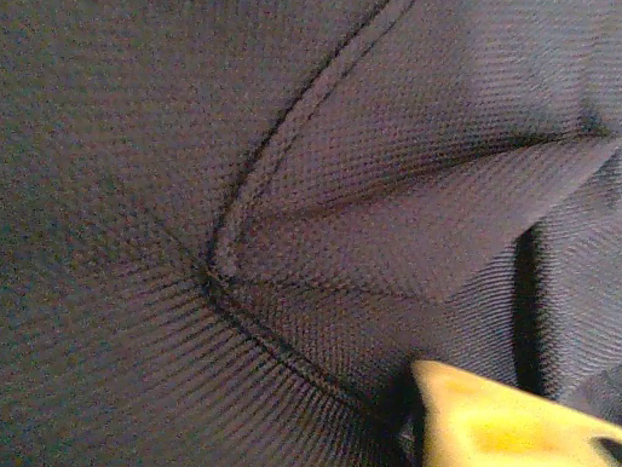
In the real scene, the black fabric located at (306, 163) and the point at (562, 442) are separated by 2.1 in, point to point.
The black fabric located at (306, 163) is at a depth of 3.0 in.
From where the picture was taken, the point at (324, 45) is about 3.0 in away.
The point at (194, 438) sits 2.4 in from the camera.
From where the picture was taken, the point at (12, 30) is about 2.5 in away.
The distance from the camera to the point at (35, 234) is 2.5 in.
The point at (219, 11) has a depth from the camera of 2.7 in.
